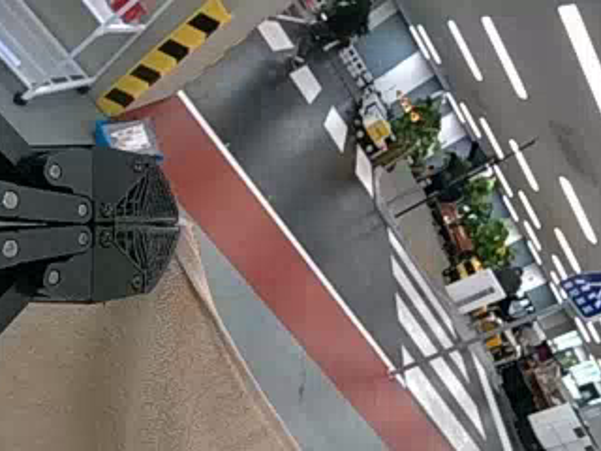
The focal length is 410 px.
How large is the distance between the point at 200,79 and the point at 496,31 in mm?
4166

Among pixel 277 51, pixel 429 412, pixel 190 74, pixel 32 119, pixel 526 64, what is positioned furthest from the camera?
pixel 277 51

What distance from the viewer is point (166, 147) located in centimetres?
234.8

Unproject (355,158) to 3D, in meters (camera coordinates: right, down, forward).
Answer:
(1.014, -1.213, 7.372)

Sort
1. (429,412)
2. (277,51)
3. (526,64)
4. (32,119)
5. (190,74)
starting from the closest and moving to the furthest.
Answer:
(32,119), (190,74), (429,412), (526,64), (277,51)

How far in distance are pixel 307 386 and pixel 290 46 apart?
22.033 ft

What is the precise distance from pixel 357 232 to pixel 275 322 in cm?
274.7

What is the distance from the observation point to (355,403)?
270.2cm

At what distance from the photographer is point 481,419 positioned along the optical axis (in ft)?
17.376

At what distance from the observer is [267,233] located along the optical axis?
2872mm

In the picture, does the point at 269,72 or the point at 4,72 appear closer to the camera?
the point at 4,72

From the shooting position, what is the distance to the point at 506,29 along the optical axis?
4.858 meters

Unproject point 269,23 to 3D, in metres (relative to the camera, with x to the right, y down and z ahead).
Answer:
(-0.524, -3.456, 6.932)

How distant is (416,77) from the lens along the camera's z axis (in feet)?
36.777

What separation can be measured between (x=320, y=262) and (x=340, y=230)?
1010mm

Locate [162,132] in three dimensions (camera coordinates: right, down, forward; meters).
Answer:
(-0.803, -0.543, 2.395)

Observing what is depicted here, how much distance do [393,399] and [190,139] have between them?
98.87 inches

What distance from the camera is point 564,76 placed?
4.001 m

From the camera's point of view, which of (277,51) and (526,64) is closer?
(526,64)

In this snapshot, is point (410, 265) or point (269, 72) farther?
point (410, 265)

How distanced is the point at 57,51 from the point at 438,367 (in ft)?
15.676

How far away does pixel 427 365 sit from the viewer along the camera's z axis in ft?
14.709

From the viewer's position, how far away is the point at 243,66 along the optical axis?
4432mm
